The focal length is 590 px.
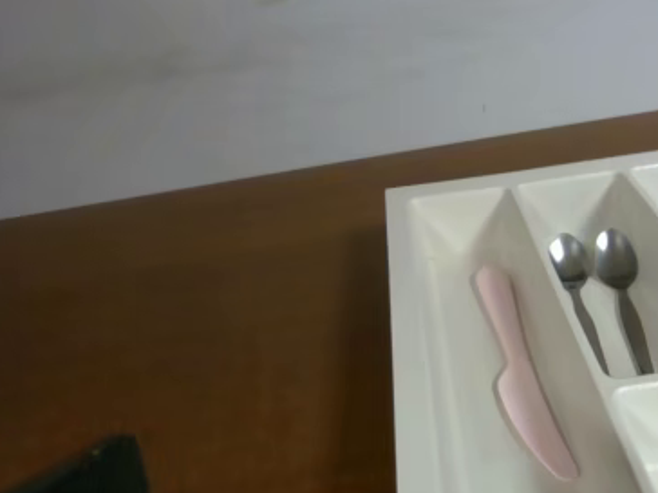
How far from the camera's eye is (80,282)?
1.707ft

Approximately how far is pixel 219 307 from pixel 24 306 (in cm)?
17.1

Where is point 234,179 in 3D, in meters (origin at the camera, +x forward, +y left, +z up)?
(0.641, 0.096, 0.070)

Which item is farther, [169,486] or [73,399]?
[73,399]

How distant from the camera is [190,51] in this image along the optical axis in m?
0.580

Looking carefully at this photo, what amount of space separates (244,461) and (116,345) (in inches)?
6.27

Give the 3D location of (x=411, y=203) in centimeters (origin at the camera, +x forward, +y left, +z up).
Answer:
(42.4, -6.1, 3.1)

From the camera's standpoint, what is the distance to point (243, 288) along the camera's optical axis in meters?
0.463

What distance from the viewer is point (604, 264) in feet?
1.241

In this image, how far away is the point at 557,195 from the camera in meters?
0.409

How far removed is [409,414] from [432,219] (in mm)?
196

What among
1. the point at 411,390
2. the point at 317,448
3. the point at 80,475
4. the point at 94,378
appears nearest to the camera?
the point at 80,475

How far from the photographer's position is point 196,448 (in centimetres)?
33.6

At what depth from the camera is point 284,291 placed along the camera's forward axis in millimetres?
446

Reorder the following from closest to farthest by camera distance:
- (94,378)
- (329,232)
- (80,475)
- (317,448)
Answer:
(80,475) → (317,448) → (94,378) → (329,232)

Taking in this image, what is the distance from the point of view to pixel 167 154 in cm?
62.9

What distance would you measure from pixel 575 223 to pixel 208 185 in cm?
38.5

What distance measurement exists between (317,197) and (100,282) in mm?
197

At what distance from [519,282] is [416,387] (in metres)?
0.139

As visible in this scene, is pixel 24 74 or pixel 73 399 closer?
pixel 73 399

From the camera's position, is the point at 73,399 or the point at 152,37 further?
the point at 152,37

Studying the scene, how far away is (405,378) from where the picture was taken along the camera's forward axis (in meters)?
0.281

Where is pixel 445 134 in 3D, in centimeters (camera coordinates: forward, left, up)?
(60.9, -12.3, 11.8)
